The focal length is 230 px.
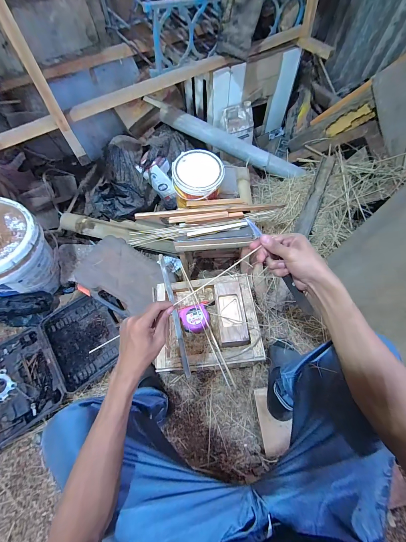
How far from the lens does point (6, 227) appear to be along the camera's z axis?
0.765m

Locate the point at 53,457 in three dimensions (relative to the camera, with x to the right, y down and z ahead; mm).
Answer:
(-235, 292, 362)

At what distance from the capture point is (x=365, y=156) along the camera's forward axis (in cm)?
102.5

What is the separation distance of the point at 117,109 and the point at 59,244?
694 mm

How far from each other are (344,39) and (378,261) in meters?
1.556

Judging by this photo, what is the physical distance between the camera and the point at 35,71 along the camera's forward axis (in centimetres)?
65.6

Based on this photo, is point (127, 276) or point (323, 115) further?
point (323, 115)

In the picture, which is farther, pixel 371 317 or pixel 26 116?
pixel 26 116

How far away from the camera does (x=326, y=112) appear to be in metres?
1.141

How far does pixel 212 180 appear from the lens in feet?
2.621

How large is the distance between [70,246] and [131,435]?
0.844m

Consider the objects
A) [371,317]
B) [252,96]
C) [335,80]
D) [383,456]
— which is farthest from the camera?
[335,80]

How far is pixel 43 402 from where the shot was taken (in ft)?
2.558

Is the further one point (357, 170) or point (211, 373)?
point (357, 170)

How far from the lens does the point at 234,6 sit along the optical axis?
2.626 ft

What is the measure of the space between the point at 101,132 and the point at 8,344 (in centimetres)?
119.3

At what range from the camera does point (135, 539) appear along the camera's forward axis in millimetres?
339

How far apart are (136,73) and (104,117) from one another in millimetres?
283

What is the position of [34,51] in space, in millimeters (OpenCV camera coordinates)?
(-732, -952, 1002)

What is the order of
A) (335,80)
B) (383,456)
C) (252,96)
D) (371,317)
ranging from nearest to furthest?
1. (383,456)
2. (371,317)
3. (252,96)
4. (335,80)

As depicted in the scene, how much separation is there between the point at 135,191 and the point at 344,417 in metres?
1.062

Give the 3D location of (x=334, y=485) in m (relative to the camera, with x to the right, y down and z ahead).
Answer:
(0.205, 0.333, 0.357)

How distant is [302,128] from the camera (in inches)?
50.50
